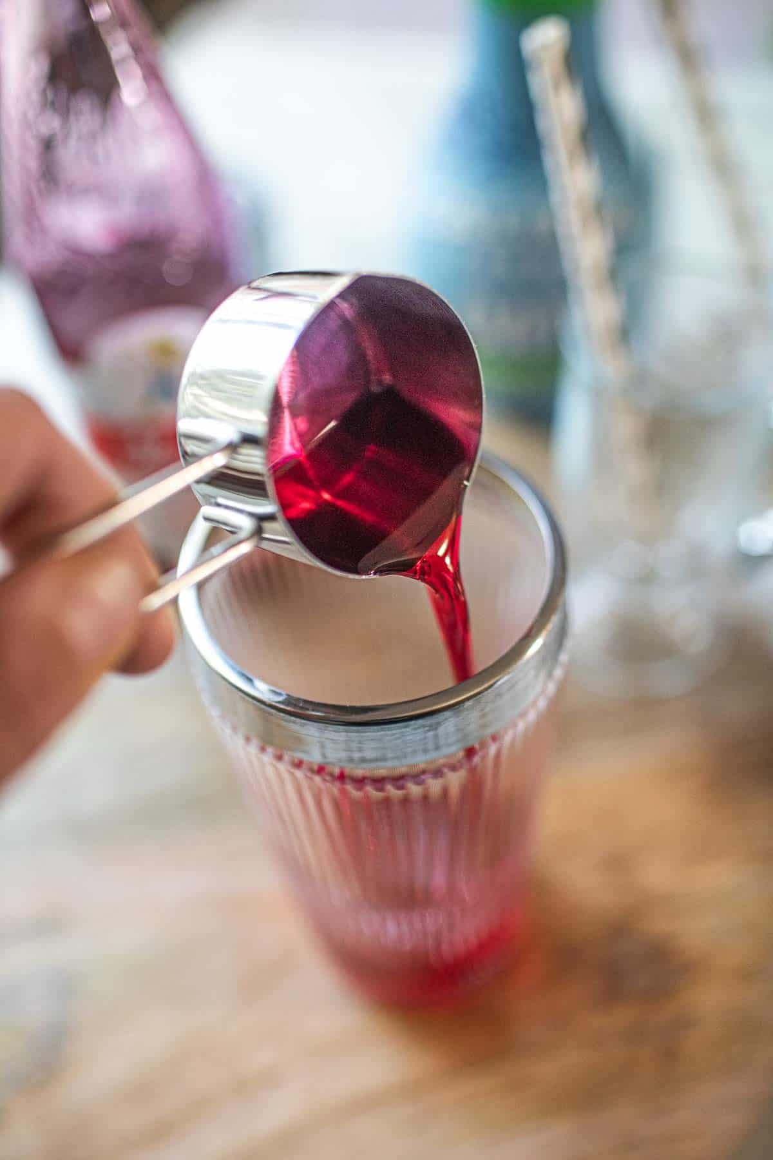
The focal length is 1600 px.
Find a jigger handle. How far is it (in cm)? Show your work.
Location: (161, 493)
Endpoints: (22, 565), (240, 442)
Span in pixels = sqrt((240 - 22)**2 + (565 - 442)**2) = 250 px
True span ~ 4.7 cm
Depth = focal length * true span / span in pixels = 1600 * 4.7 / 250 = 30.1 cm
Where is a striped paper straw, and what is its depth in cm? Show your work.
Location: (590, 253)
Endpoints: (539, 21), (650, 536)
Span in pixels = sqrt((650 - 539)**2 + (536 - 21)**2) = 527 px
True span ~ 14.9 cm
Depth = focal length * true span / span in pixels = 1600 * 14.9 / 527 = 45.2 cm
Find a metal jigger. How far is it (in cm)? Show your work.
Location: (281, 398)
Endpoints: (55, 551), (433, 294)
Span in pixels = sqrt((433 - 55)**2 + (551 - 294)**2) = 457 px
True span ~ 9.0 cm
Depth = focal length * true span / span in pixels = 1600 * 9.0 / 457 = 31.5 cm
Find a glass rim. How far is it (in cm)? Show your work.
Location: (410, 709)
Endpoints: (209, 674), (563, 601)
Span in pixels = sqrt((563 - 209)**2 + (674 - 601)**2) = 361 px
True span ~ 7.8 cm
Depth = focal length * true span / span in pixels = 1600 * 7.8 / 361 = 34.6 cm
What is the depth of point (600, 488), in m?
0.52
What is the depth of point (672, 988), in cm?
42.2
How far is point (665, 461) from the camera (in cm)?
50.0
